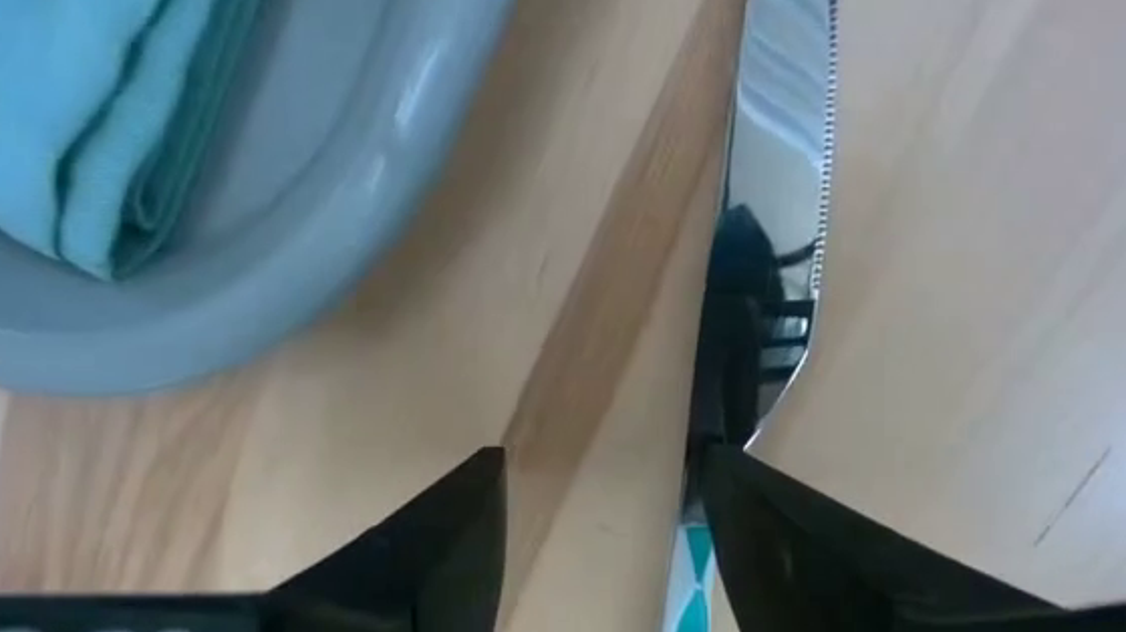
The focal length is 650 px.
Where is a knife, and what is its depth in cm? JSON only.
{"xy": [776, 192], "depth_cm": 10.1}
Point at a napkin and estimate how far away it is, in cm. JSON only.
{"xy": [103, 67], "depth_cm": 9.2}
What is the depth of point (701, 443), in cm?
11.1
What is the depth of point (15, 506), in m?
0.13
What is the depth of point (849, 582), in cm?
6.6
